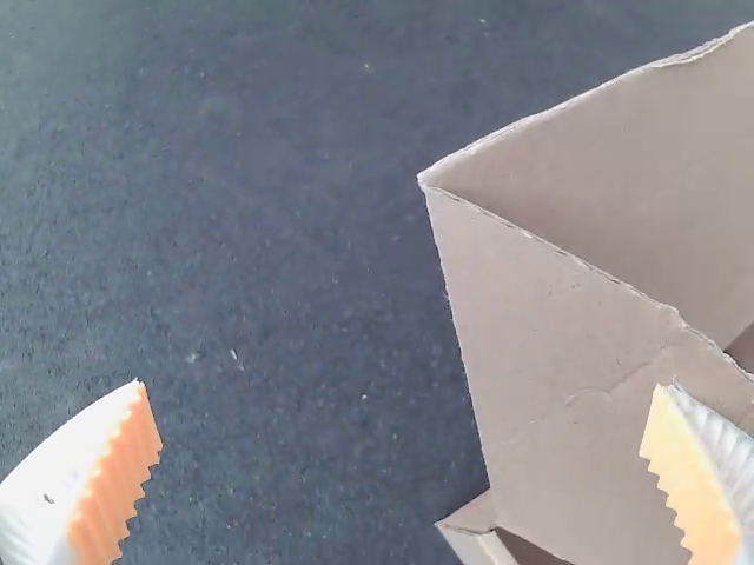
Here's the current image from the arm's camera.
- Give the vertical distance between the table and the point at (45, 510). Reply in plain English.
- It's 7.4 inches up.
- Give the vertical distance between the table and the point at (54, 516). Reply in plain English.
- Its height is 7.4 inches.
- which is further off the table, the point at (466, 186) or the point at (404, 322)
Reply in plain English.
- It's the point at (466, 186).
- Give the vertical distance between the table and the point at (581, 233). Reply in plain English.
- Its height is 5.2 inches.
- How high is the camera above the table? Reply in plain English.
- It's 11.2 inches up.
